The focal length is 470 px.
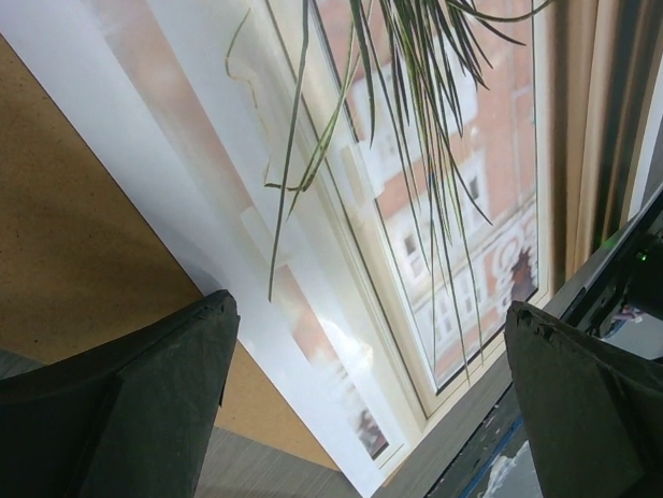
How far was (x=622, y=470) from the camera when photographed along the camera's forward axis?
0.071 meters

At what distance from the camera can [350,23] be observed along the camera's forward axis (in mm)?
137

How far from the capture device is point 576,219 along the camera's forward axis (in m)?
0.289

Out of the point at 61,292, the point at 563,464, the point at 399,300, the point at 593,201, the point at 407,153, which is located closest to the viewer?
the point at 563,464

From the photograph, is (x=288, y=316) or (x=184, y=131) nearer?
(x=184, y=131)

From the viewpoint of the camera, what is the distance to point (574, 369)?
90 mm

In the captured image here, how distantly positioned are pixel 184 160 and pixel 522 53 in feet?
0.485

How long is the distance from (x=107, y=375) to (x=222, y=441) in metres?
0.113

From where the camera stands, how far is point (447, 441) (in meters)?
0.321

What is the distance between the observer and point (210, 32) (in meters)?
0.117

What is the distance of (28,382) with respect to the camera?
0.078 meters

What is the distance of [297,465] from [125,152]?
0.166 m

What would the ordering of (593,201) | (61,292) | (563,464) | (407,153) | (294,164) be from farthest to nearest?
(593,201) → (407,153) → (294,164) → (61,292) → (563,464)

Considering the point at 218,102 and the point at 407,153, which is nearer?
the point at 218,102

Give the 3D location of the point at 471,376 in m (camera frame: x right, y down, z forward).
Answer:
(0.090, 0.082, 0.290)

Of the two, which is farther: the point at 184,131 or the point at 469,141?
the point at 469,141

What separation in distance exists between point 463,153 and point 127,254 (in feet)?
0.439

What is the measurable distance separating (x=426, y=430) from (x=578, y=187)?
178 mm

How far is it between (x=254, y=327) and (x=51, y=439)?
0.098 metres

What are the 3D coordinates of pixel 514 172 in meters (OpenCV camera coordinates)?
(0.091, -0.038, 0.222)

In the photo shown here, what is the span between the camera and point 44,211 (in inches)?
4.46

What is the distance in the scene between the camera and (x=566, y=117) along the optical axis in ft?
0.758

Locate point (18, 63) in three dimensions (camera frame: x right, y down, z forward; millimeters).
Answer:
(-63, -37, 100)
